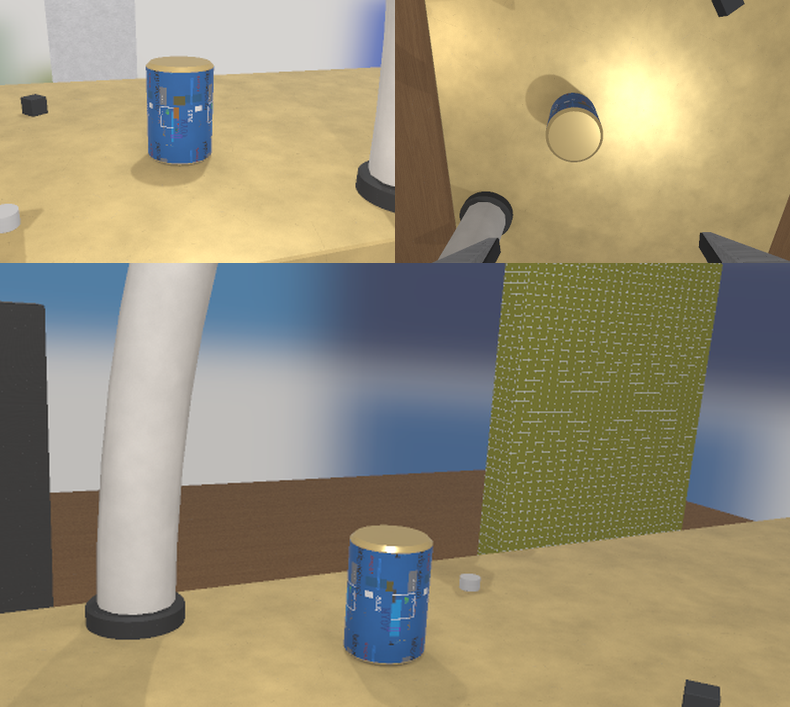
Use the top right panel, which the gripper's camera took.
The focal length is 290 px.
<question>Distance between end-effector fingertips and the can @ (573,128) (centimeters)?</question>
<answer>about 25 centimetres</answer>
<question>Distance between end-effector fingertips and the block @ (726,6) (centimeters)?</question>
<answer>about 41 centimetres</answer>
